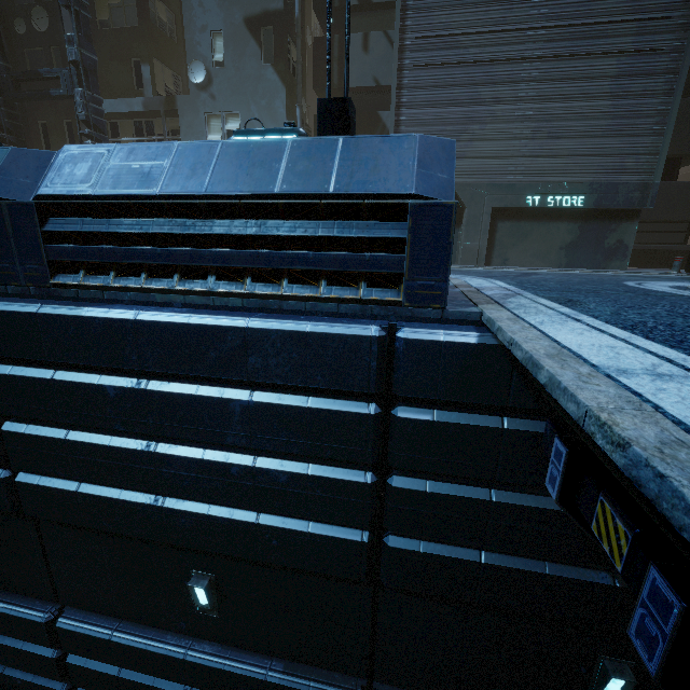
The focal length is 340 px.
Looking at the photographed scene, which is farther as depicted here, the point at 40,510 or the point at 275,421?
the point at 40,510

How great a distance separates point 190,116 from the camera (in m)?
15.7

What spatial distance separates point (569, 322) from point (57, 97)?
2135 cm

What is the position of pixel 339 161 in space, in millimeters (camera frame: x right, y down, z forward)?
(-71, -2212, 4152)

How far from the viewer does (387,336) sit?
4105 mm

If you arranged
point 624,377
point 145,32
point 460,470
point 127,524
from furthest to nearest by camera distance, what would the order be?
point 145,32, point 127,524, point 460,470, point 624,377

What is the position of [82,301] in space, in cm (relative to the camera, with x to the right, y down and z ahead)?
(-374, -62, 491)

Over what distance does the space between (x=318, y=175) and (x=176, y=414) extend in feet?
11.7

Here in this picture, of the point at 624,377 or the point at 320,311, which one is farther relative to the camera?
the point at 320,311

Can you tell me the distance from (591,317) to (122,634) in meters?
9.07

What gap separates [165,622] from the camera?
6148mm

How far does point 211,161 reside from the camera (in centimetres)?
446

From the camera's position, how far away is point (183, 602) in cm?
591

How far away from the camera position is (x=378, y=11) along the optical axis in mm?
14992

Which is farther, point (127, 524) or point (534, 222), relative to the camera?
point (534, 222)

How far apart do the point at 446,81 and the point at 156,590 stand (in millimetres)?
16532

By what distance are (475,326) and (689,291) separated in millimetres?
6133

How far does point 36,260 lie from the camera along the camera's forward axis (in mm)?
4887

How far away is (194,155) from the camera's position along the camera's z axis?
14.9ft

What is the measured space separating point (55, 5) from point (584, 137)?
2313 centimetres

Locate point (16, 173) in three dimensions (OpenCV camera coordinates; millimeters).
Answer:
(-4866, -2549, 5113)

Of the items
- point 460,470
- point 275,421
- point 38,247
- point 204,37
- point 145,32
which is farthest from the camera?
point 145,32

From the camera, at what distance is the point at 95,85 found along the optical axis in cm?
1469
